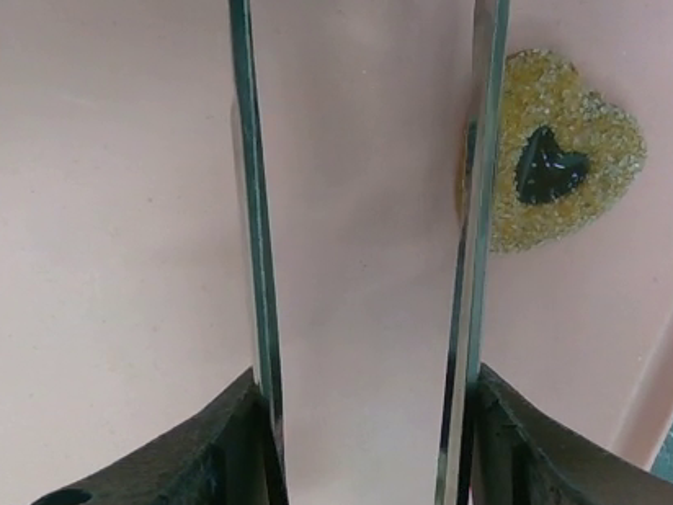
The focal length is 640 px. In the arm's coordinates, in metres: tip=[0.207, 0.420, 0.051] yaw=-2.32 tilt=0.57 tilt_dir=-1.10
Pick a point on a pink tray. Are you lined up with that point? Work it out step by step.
Pink tray: at (62, 296)
Going straight down, the gripper lands at: (342, 320)
Gap right in the image ≈ -0.072 m
Gap up in the image ≈ 0.013 m
Image right, in the arm's axes = (cos(yaw), sin(yaw)) = (cos(-2.32), sin(-2.32)) = (-0.681, -0.732)
Image up, in the arm's axes = (-sin(yaw), cos(yaw)) = (0.732, -0.681)
Move = gap right × image right + gap up × image up = -0.072 × (-0.681, -0.732) + 0.013 × (0.732, -0.681) = (0.059, 0.044) m
New position = tip + move = (0.207, 0.420) + (0.059, 0.044) = (0.266, 0.464) m
Length of the move = √(0.059² + 0.044²) = 0.074 m
Lined up (within 0.02 m)? 0.074 ≥ 0.02, so no
